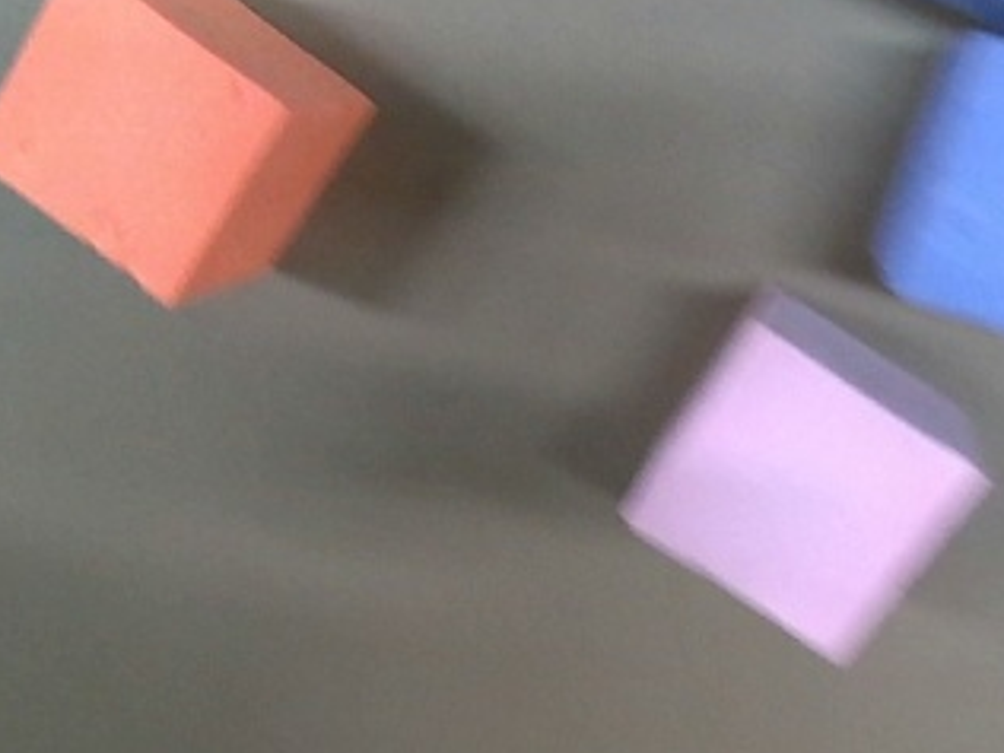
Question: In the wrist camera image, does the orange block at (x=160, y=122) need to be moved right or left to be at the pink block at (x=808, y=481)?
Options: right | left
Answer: right

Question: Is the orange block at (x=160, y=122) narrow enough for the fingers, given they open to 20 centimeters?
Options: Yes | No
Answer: Yes

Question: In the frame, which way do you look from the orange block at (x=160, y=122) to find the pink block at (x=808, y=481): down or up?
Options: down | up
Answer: down

